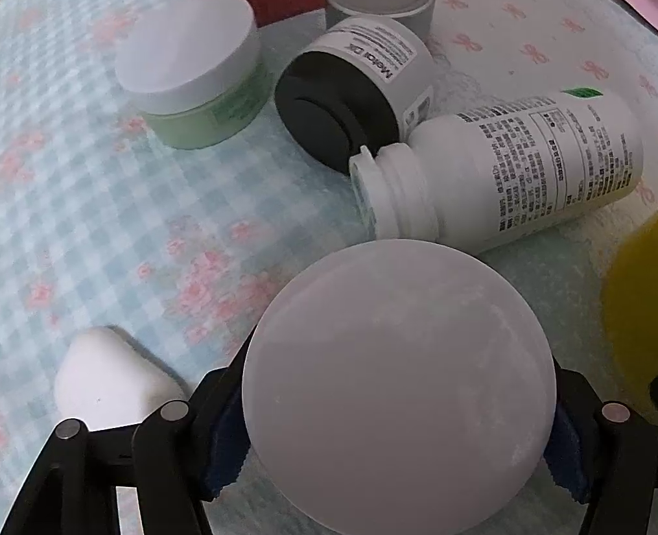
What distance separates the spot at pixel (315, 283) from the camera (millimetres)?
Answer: Estimated at 87 mm.
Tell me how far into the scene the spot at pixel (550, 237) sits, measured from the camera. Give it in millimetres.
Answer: Close to 143 mm.
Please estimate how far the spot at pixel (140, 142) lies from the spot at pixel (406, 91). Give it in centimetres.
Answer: ~13.1 cm
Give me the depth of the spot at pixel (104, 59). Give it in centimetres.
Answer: Roughly 20.6 cm from the viewpoint.
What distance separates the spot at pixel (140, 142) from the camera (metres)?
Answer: 0.178 m.
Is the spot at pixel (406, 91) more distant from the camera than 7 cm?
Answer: yes
